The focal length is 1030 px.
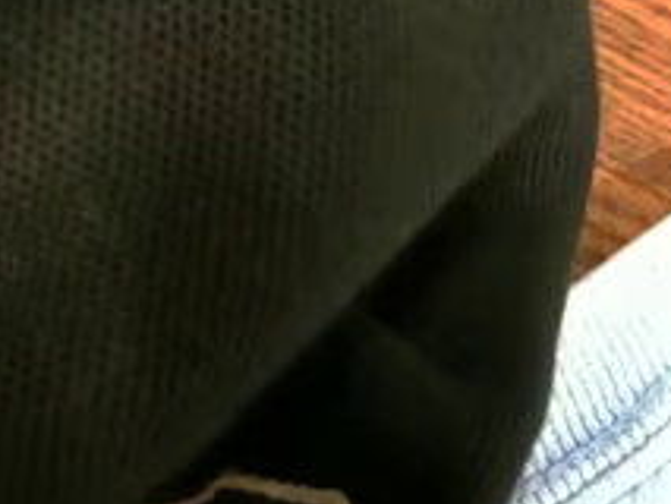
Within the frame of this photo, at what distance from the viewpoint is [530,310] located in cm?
9.3

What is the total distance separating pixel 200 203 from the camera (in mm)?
69

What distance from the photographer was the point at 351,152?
7.4 cm

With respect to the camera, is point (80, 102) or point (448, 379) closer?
point (80, 102)

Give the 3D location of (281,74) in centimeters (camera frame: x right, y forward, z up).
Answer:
(-0.4, 7.1, 1.2)

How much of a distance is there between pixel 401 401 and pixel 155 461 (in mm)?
24

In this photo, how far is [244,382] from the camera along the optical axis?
0.07 meters

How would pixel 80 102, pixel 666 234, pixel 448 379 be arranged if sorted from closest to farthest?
pixel 80 102
pixel 448 379
pixel 666 234

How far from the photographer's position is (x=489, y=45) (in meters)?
0.08

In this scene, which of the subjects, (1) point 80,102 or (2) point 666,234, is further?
(2) point 666,234

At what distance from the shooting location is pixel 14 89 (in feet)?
0.21

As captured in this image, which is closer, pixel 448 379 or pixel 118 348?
pixel 118 348

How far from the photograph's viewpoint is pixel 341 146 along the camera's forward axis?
0.07 metres

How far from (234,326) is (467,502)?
0.03 m

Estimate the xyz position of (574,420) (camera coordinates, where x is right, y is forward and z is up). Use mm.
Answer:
(24, 111, -18)

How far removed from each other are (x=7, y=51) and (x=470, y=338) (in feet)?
0.15

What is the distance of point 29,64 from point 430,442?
0.146 ft

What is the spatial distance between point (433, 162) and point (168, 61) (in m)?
0.02

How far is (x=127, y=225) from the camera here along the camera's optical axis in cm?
6.8

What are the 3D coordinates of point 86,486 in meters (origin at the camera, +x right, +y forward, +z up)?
(-0.017, 0.067, -0.016)

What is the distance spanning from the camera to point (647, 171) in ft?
0.38

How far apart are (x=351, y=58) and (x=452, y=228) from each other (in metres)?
0.02

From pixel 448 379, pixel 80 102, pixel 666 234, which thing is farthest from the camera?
pixel 666 234
